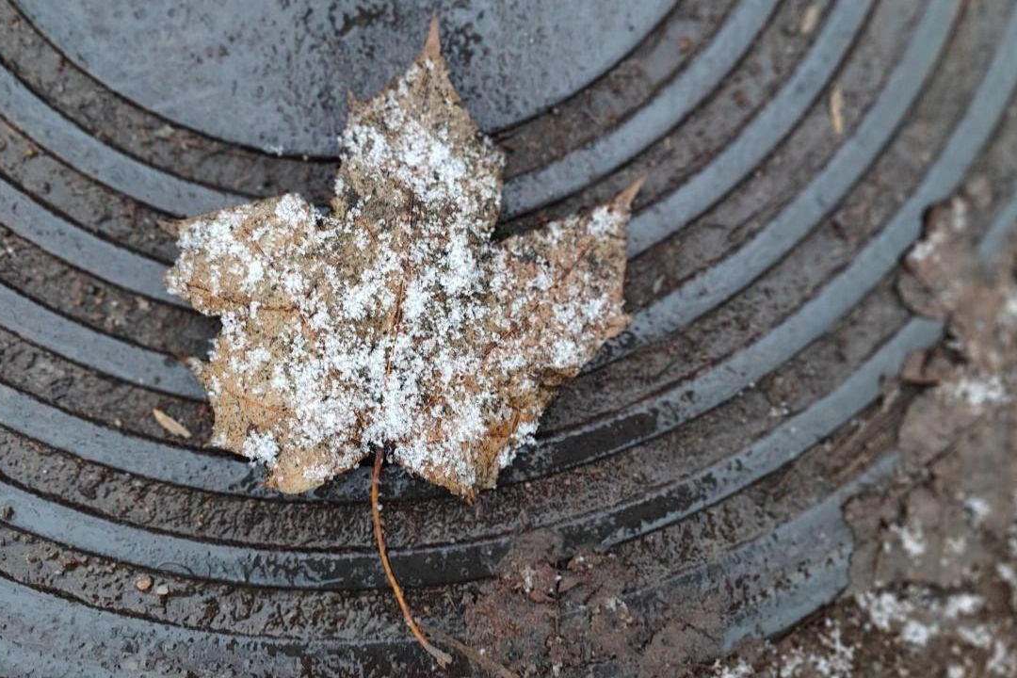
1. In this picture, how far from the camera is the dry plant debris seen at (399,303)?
That's 305 mm.
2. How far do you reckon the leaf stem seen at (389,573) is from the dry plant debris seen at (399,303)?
Roughly 76 mm in a straight line.
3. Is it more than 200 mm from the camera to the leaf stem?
Yes.
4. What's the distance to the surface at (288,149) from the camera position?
Approximately 322 mm.
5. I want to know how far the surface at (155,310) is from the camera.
321 mm from the camera.
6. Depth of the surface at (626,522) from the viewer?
It's about 322 mm away.
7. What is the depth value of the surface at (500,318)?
I'd say 307 mm.
